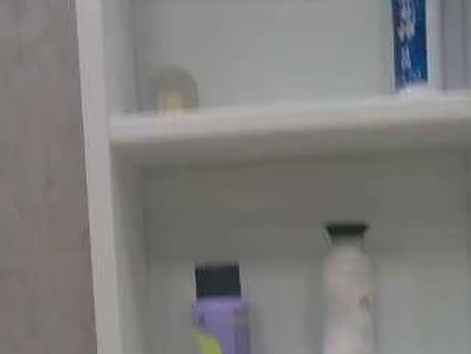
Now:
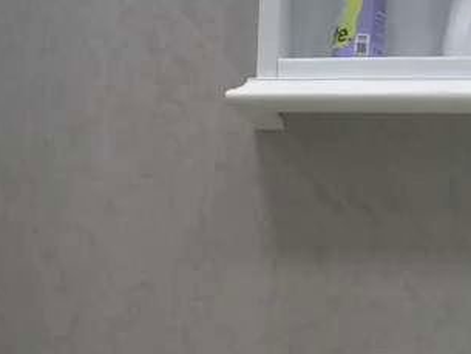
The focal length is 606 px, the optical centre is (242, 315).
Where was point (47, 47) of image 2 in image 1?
out of view
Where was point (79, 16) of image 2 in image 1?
out of view
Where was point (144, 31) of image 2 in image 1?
out of view
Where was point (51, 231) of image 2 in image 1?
out of view
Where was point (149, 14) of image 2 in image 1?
out of view
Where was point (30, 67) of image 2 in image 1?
out of view
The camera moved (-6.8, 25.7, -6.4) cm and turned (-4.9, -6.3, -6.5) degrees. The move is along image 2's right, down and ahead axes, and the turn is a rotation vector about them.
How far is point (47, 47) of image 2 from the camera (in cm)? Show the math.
Same point in image 1: out of view, so can't triangulate
Estimated depth ≈ 63.1 cm
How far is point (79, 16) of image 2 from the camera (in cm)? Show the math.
Same point in image 1: out of view, so can't triangulate
Estimated depth ≈ 62.0 cm
